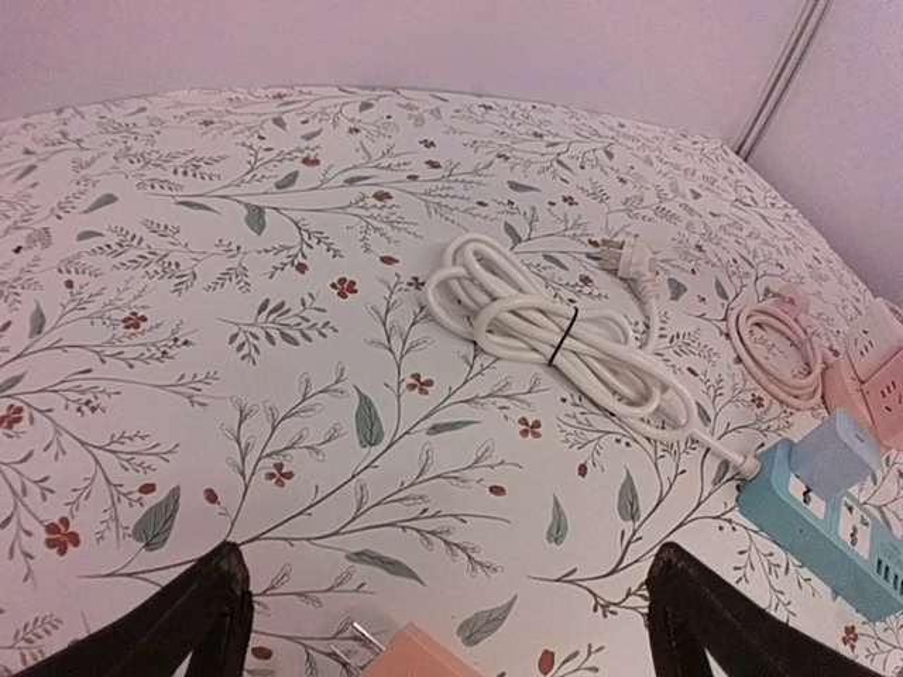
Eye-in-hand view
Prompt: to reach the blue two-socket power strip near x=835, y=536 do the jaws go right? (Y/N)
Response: Y

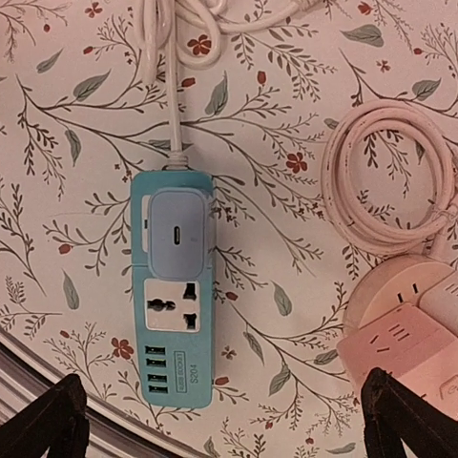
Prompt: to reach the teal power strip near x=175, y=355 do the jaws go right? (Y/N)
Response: N

